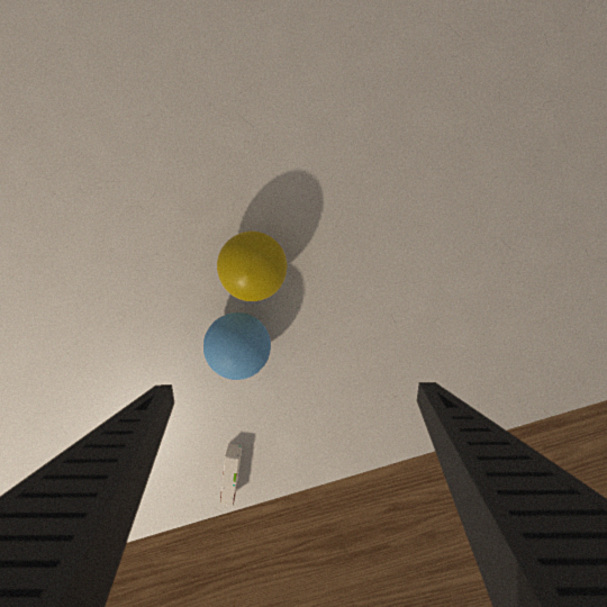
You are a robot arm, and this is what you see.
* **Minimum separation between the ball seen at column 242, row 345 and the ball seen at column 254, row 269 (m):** 0.013
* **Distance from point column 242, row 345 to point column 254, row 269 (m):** 0.062
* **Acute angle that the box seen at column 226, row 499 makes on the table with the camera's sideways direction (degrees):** 82
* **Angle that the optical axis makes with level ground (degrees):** 74
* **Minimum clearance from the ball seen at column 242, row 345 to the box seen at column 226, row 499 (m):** 0.087
